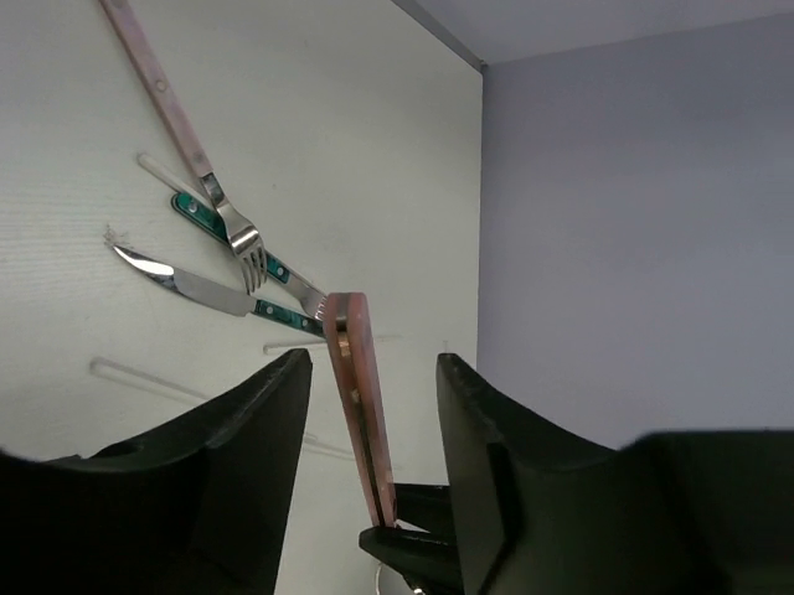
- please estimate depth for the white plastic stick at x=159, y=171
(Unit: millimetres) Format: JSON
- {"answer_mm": 299}
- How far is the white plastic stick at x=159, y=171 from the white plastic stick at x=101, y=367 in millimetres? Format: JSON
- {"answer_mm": 123}
